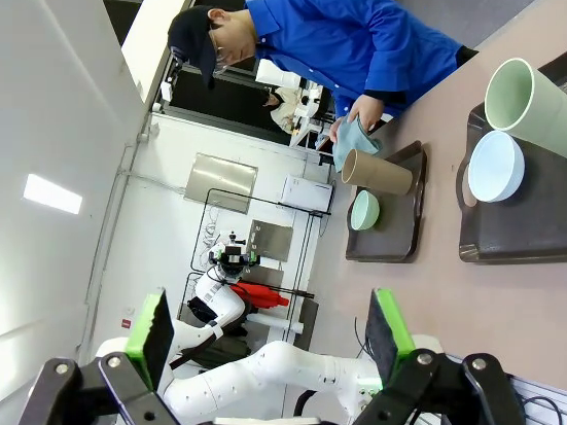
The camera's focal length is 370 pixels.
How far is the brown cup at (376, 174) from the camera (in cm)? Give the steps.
Real size ≈ 7.2 cm
Opposite edges: (372, 188), (382, 159)
Apparent size = sqrt((382 - 372)^2 + (188 - 159)^2) = 31 px
Distance = focal length * real size / apparent size = 370 * 7.2 / 31 = 85.9 cm
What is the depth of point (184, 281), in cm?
412.2
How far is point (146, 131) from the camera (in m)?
4.229
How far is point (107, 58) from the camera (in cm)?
261.8
